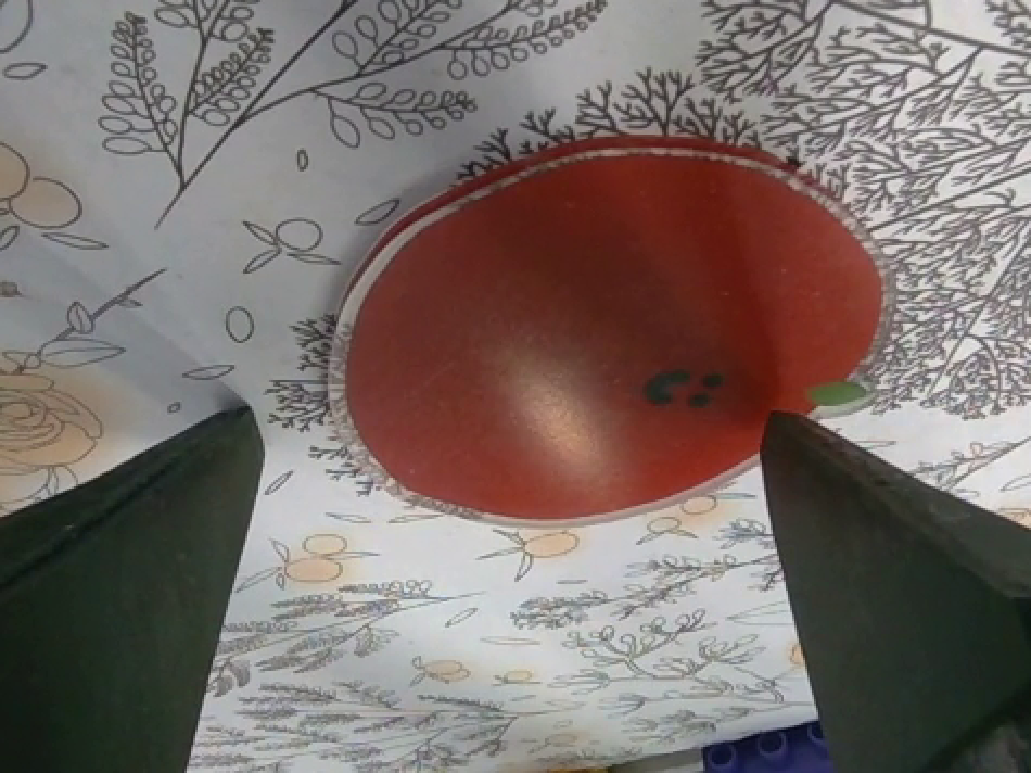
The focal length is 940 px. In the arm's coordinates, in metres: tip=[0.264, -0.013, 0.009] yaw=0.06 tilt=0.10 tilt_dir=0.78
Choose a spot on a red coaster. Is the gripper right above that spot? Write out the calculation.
Red coaster: pixel (615, 302)
Going straight down, the gripper lands at: (506, 421)
Gap right in the picture: about 0.016 m
Gap up in the picture: about 0.026 m
Picture right, in the arm's axes = (cos(yaw), sin(yaw)) = (cos(0.06), sin(0.06)) = (0.998, 0.060)
Picture up, in the arm's axes = (-sin(yaw), cos(yaw)) = (-0.060, 0.998)
Move = gap right * picture right + gap up * picture up = 0.016 * (0.998, 0.060) + 0.026 * (-0.060, 0.998) = (0.014, 0.027) m
Target = tip + move = (0.264, -0.013) + (0.014, 0.027) = (0.278, 0.014) m
Distance to move = sqrt(0.014^2 + 0.027^2) = 0.030 m
Lined up (within 0.02 m)? 0.030 >= 0.02, so no
